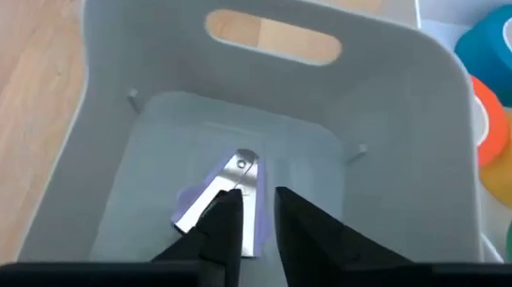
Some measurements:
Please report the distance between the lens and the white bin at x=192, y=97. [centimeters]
approx. 17.6 centimeters
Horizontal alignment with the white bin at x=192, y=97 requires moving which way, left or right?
left
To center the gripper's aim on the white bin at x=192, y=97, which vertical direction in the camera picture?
up
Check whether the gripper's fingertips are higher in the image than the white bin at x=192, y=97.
no
